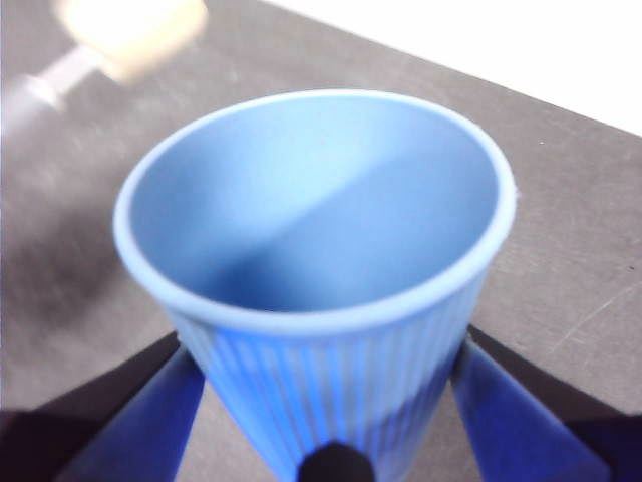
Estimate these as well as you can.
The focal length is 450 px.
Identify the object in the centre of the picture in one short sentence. It is a blue cup with ribbed sides.
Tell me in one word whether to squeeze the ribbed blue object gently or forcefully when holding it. Gently
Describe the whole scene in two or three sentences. A blue, ribbed cup with an open top is seen close up over a dark grey surface, with dark gripper parts at the bottom edge of the view. Behind it is a blurry object with a pale, cream-coloured end and a greyish shaft. A bright white area lies beyond the edge of the grey surface.
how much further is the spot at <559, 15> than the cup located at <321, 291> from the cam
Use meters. 0.429 m.
